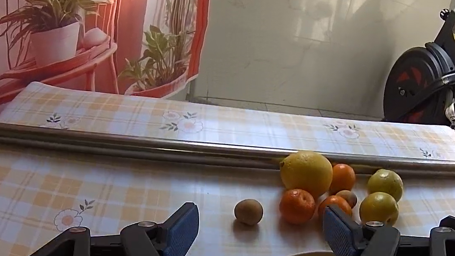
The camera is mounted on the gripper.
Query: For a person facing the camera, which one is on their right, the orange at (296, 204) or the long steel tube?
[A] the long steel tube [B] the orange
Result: B
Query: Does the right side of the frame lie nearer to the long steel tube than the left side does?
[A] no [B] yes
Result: B
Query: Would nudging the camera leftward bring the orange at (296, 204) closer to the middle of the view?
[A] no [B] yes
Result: A
